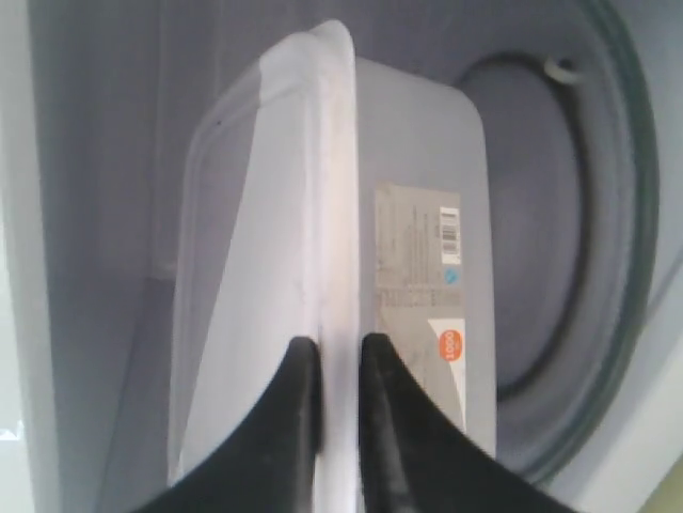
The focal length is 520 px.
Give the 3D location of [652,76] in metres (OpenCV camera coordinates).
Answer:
(0.099, -0.050, 0.167)

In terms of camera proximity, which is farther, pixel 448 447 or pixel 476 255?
pixel 476 255

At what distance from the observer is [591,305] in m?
0.186

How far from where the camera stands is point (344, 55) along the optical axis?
0.446ft

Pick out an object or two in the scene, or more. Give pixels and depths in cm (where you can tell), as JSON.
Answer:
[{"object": "glass turntable", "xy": [608, 258]}, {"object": "container", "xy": [412, 246], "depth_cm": 15.1}]

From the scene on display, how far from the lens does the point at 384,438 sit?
0.081 meters

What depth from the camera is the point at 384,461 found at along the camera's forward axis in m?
0.080

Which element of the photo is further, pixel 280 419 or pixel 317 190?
pixel 317 190

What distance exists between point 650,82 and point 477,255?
7.7 cm

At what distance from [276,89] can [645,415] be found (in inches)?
6.29

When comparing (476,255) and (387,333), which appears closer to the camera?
(387,333)

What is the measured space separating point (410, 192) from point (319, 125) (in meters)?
0.040

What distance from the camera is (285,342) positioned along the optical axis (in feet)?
0.468

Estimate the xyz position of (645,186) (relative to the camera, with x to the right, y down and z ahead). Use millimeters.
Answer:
(97, -15, 169)

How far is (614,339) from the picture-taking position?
17.8 centimetres

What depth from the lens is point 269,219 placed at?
154mm

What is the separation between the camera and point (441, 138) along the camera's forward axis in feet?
0.560

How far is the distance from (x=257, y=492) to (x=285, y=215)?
0.090m
